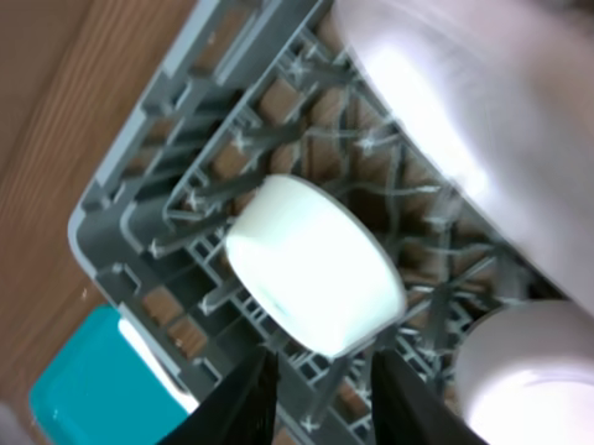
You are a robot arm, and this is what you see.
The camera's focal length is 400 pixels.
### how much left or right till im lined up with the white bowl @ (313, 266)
Left by 0.6 centimetres.

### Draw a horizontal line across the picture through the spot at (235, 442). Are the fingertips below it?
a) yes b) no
b

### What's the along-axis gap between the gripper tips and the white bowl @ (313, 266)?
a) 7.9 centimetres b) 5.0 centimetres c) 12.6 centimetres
c

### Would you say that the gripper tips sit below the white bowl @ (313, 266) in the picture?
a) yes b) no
a

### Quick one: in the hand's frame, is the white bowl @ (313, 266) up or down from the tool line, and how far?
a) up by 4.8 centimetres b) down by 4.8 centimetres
b

